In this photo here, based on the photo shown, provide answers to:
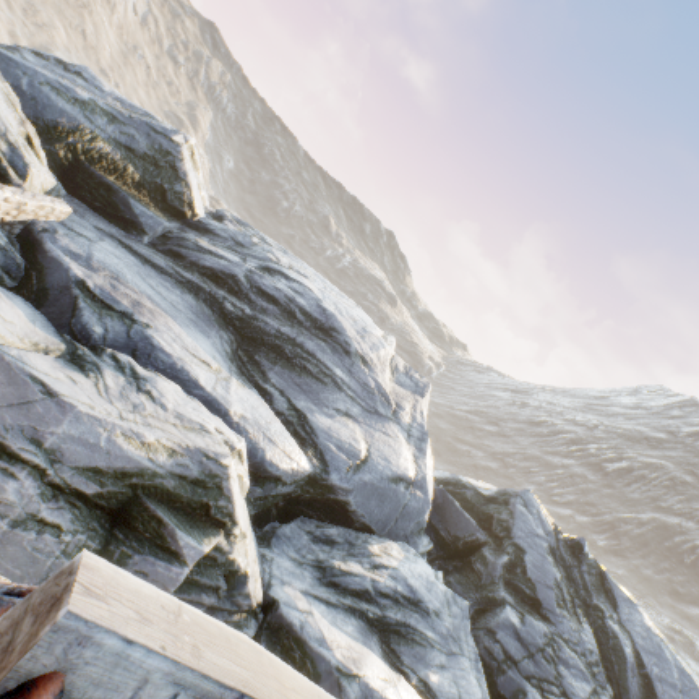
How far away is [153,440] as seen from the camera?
8.87m

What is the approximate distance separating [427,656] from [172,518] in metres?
8.06

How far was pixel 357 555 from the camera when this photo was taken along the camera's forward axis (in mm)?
14843

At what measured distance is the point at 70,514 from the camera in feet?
26.3

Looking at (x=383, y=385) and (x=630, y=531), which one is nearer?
(x=383, y=385)

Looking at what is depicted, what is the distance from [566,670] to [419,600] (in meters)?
6.26

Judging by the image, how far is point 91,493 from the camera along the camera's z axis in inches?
322

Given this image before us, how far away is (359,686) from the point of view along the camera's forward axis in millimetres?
11044

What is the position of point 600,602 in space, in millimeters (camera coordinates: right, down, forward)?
(9372, 9231, 19613)

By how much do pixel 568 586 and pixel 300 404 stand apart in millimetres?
12518

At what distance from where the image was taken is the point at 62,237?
14.2 meters

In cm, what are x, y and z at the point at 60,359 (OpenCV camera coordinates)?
(-550, 11, 1047)

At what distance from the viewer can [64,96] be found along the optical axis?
54.0 feet

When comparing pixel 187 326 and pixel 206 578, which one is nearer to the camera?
pixel 206 578

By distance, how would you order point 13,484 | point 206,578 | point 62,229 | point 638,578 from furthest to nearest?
point 638,578 → point 62,229 → point 206,578 → point 13,484

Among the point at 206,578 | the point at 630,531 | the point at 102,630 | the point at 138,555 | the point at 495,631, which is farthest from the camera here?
the point at 630,531

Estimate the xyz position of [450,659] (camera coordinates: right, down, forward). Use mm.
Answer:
(2598, 7678, 13745)

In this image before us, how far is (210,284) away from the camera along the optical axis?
1783 centimetres

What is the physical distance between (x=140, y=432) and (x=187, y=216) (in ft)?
47.9

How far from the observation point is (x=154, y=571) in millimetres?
8524

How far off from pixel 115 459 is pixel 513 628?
1407 cm

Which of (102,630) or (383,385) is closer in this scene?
(102,630)

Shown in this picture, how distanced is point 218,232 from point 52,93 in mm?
7342
